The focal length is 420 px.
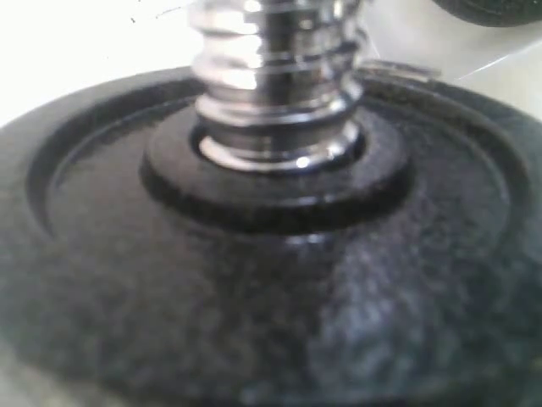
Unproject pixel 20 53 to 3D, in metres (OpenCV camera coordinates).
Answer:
(-0.109, -0.057, 0.184)

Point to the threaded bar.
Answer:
(275, 85)

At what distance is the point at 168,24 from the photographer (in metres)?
0.185

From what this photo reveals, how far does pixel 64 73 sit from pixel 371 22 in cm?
13.7

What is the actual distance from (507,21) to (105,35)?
0.174m

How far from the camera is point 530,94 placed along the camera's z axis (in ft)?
0.625

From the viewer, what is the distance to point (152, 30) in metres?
0.185

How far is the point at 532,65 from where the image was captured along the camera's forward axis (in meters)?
0.188

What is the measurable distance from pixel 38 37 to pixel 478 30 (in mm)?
194

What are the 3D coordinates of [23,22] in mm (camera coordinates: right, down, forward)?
(-107, -70, 183)

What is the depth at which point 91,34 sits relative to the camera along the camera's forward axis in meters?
0.184

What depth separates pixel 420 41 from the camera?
18.6 cm

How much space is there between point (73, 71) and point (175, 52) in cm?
4.6

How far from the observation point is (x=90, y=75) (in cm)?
18.5

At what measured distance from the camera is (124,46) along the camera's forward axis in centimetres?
18.5

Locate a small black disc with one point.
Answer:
(271, 281)
